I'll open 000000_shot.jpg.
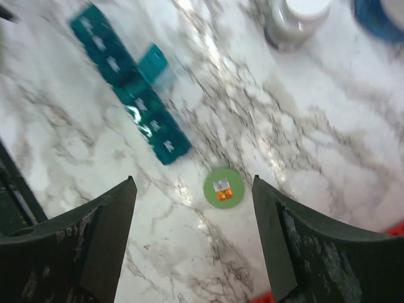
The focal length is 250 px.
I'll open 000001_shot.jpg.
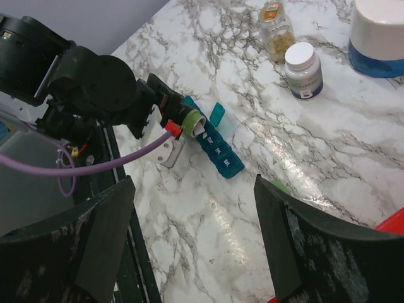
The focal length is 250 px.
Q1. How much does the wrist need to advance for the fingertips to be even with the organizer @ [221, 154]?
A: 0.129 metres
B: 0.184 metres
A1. B

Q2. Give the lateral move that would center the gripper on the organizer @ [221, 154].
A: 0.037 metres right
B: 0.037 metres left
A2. A

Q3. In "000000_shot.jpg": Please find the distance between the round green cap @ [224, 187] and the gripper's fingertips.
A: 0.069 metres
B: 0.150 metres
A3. B

